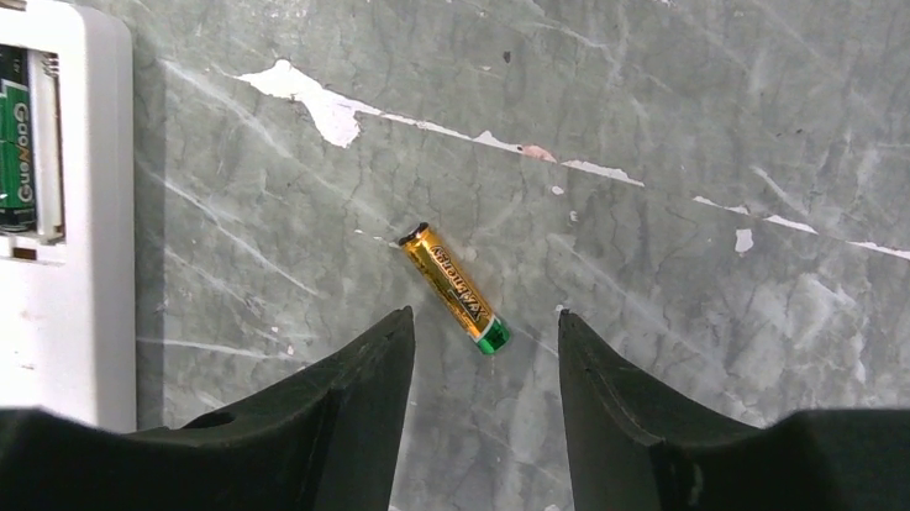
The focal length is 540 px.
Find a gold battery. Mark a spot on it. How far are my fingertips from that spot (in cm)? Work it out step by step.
Where the fingertips would meet: pixel (482, 326), depth ≈ 14.9 cm
Gold battery: pixel (455, 290), depth ≈ 15.2 cm
Forward = object depth − fingertip depth = 15.2 − 14.9 = 0.3 cm
Right of the fingertips ≈ -0.8 cm
Down from the fingertips ≈ -1.0 cm
Total distance = √(forward² + right² + down²) = √(0.3² + (-0.8)² + (-1.0)²) = 1.3 cm
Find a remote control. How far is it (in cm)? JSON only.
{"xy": [94, 212], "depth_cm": 13.0}
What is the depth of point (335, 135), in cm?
14.8
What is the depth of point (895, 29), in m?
0.15
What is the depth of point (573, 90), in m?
0.15
